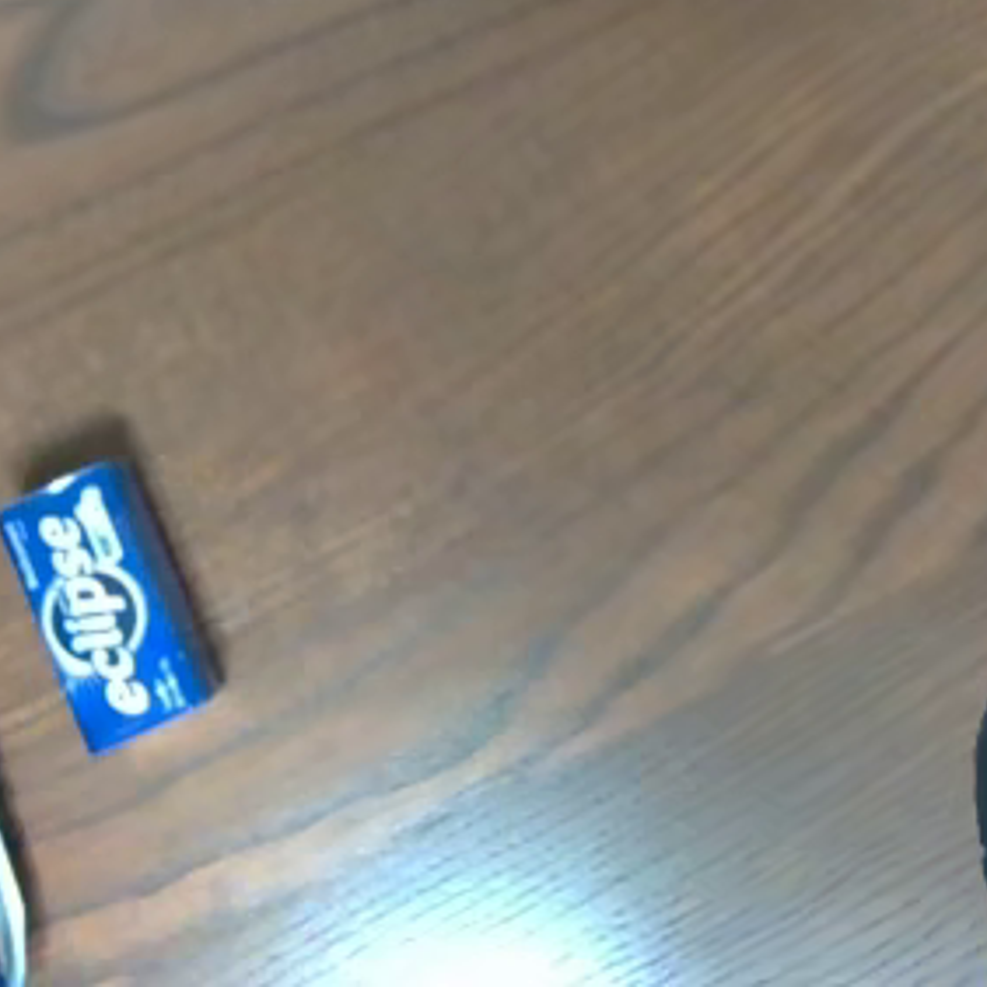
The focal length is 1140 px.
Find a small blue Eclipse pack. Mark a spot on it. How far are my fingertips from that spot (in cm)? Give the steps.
Where the fingertips would meet: pixel (459, 768), depth ≈ 9.5 cm
Small blue Eclipse pack: pixel (78, 530), depth ≈ 33.3 cm
Ahead = object depth − fingertip depth = 33.3 − 9.5 = 23.8 cm
Right of the fingertips ≈ -11.2 cm
Down from the fingertips ≈ 1.8 cm
Straight-line distance = √(ahead² + right² + down²) = √(23.8² + (-11.2)² + 1.8²) = 26.4 cm
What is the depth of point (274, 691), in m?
0.345
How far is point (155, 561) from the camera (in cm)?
33.8
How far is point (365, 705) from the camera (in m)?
0.342
